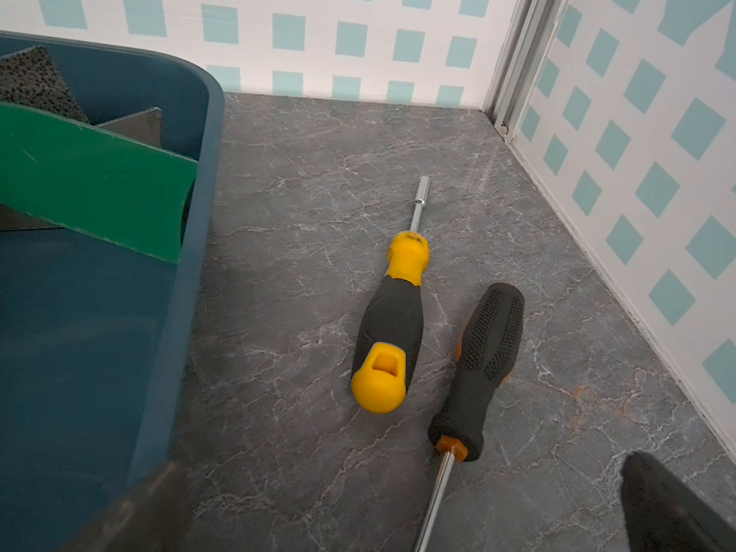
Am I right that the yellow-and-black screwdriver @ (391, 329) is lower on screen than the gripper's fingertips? No.
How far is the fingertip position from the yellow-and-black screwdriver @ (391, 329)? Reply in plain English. The Euclidean distance from the gripper fingertips to the yellow-and-black screwdriver @ (391, 329) is 4.5 inches.
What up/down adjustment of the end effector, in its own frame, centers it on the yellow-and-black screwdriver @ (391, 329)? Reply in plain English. The up/down offset of the yellow-and-black screwdriver @ (391, 329) from the tool axis, in the gripper's own frame, is 1.4 inches down.
